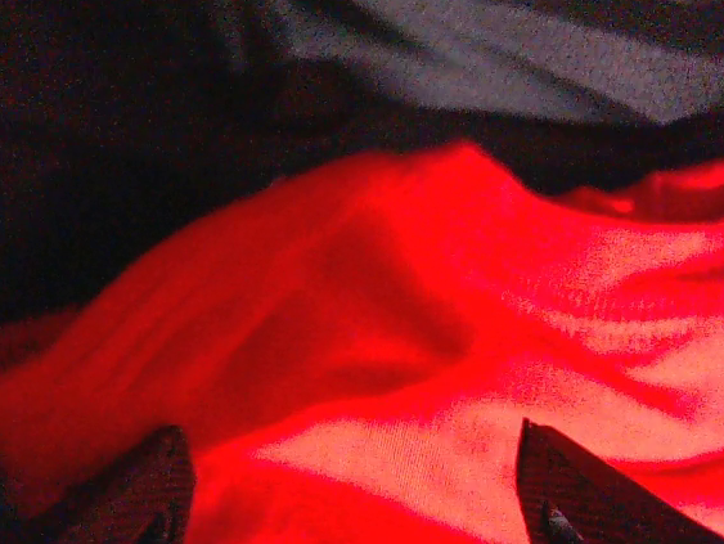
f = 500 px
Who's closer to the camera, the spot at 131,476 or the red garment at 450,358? the spot at 131,476
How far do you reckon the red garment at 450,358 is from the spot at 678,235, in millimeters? 70 millimeters
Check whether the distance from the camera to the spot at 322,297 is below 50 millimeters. no
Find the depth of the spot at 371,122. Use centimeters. 15.2 centimeters
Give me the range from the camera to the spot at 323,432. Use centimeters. 10.3 centimeters
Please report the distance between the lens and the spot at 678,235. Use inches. 5.1 inches
